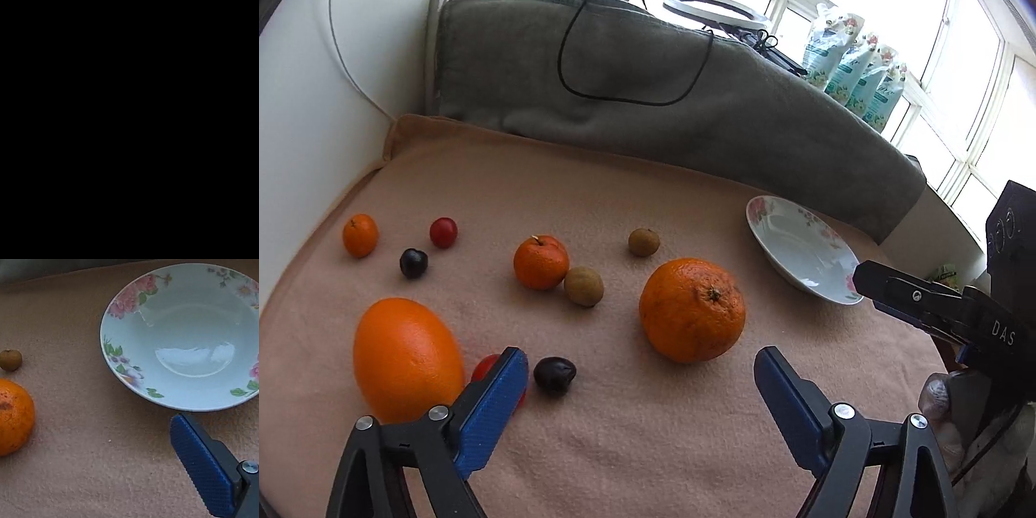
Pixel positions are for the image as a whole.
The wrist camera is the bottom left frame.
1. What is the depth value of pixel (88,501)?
17.8 centimeters.
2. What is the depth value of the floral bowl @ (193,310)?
25.6 centimeters.
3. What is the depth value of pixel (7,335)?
29.7 centimeters.
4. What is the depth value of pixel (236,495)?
7.3 centimeters.
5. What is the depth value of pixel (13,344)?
28.5 centimeters.
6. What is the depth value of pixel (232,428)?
19.3 centimeters.
